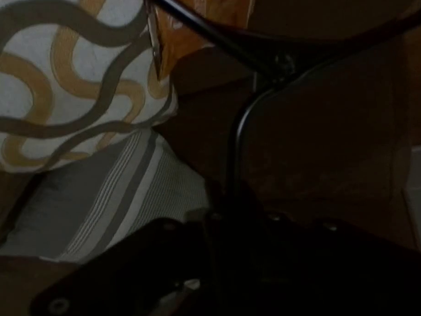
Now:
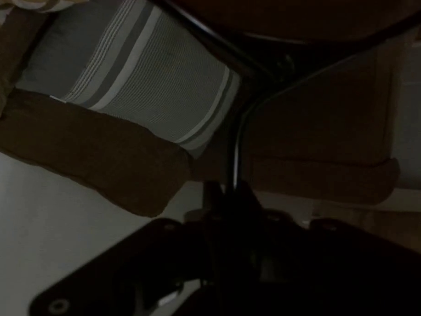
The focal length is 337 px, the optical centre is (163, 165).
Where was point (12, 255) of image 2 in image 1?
out of view
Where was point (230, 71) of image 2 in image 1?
hidden
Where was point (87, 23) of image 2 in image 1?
[85, 174]
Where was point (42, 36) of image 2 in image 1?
[32, 189]
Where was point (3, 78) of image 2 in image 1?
out of view
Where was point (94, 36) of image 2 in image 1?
[94, 186]
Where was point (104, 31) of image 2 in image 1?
[104, 180]
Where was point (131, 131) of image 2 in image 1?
hidden
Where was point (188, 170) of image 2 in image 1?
hidden
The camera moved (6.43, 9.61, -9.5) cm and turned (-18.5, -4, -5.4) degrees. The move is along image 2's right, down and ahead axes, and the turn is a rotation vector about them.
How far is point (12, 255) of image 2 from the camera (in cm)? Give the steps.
In image 1: out of view, so can't triangulate
Depth by eye ≈ 114.8 cm
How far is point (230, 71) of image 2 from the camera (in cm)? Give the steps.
In image 1: hidden, so can't triangulate
Depth by eye ≈ 100.9 cm
